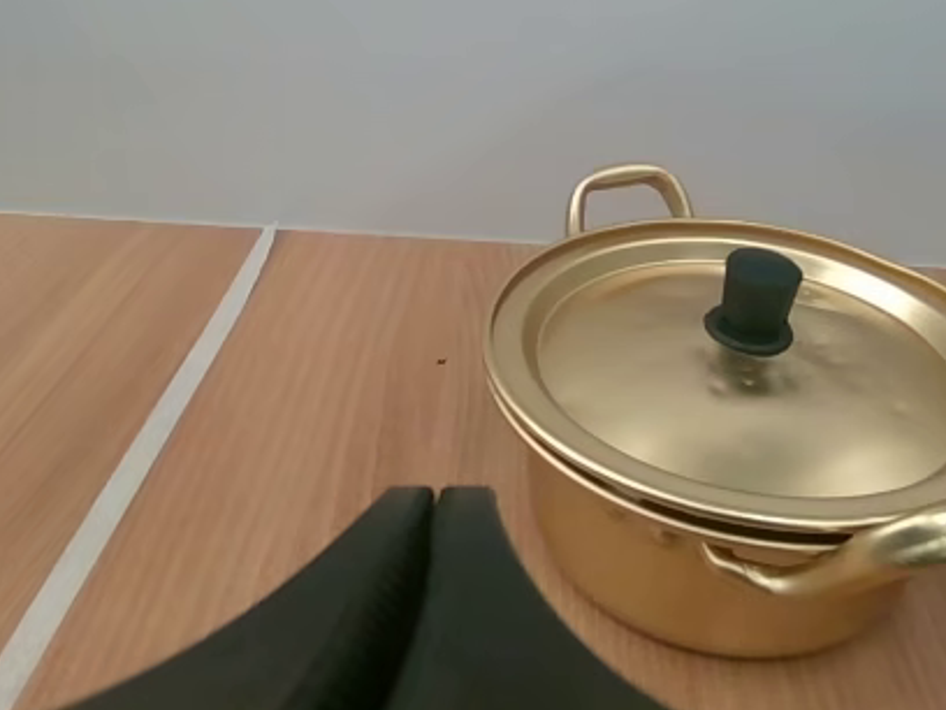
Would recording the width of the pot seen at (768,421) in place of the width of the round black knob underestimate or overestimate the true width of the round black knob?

Overestimate.

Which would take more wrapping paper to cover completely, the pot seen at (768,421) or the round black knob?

The pot.

